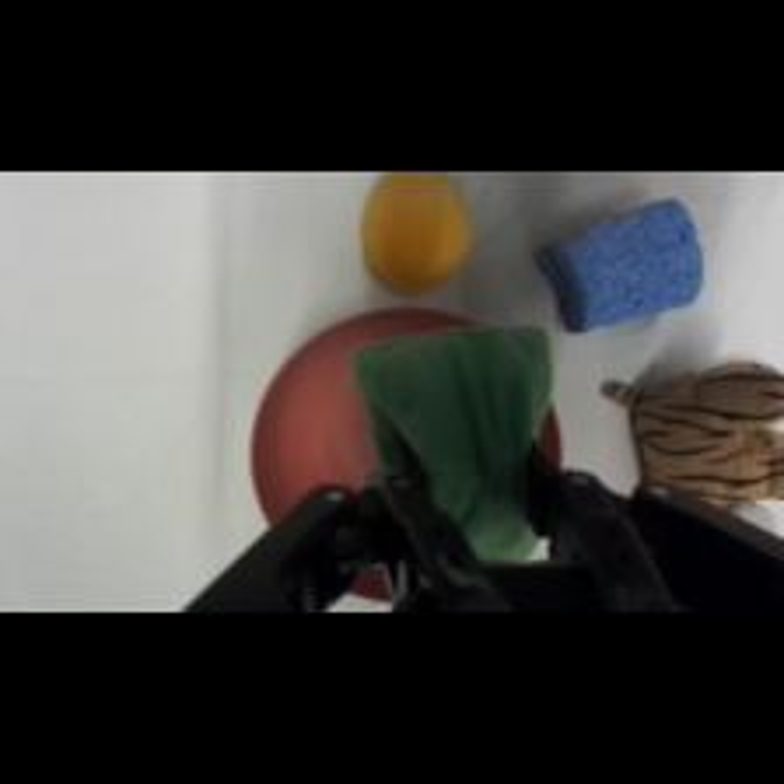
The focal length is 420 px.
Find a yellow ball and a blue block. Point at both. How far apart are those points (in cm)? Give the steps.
Yellow ball: pixel (414, 229), depth ≈ 22.1 cm
Blue block: pixel (621, 264), depth ≈ 23.7 cm
Gap across the image ≈ 11.7 cm
Depth gap = 23.7 − 22.1 = 1.6 cm
Distance = √(gap across the image² + depth gap²) = √(11.7² + 1.6²) = 11.8 cm
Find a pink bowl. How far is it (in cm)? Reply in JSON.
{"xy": [313, 421], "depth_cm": 27.9}
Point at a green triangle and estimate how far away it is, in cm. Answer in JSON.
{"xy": [460, 425], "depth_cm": 14.2}
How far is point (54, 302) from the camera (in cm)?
28.8
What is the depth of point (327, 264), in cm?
28.0
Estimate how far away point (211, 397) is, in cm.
29.7
